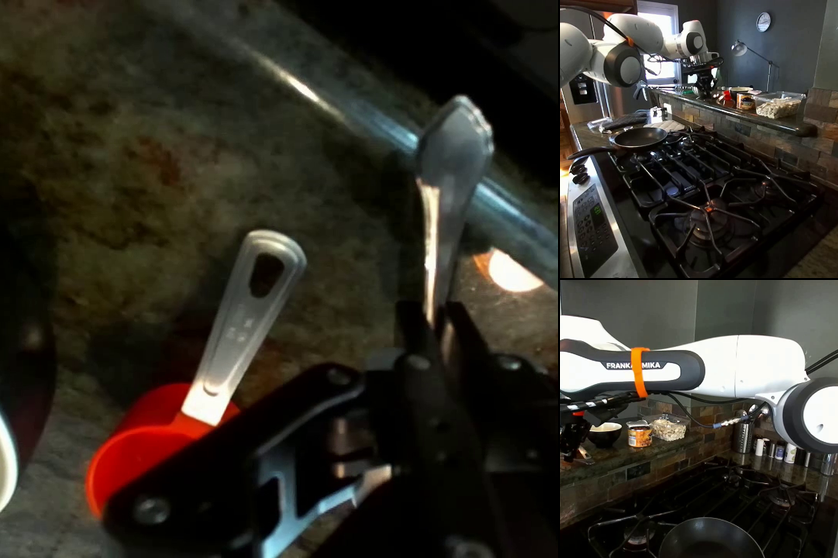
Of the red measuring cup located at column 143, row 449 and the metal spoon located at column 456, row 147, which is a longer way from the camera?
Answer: the red measuring cup
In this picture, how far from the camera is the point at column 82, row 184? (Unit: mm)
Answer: about 181mm
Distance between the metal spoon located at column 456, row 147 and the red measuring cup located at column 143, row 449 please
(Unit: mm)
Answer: about 148mm
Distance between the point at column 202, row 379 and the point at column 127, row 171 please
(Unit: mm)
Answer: about 68mm
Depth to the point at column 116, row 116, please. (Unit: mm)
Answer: about 166mm
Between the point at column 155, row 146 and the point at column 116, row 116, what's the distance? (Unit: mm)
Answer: about 13mm
